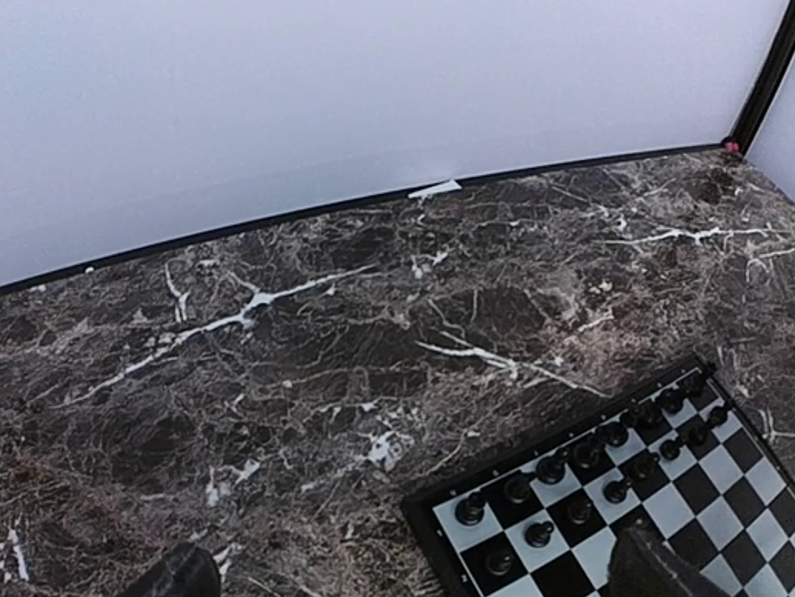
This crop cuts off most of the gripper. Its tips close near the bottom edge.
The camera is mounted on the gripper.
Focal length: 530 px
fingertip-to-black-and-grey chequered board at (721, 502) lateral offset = Right by 225 millimetres
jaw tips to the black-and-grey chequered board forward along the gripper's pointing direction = 162 millimetres
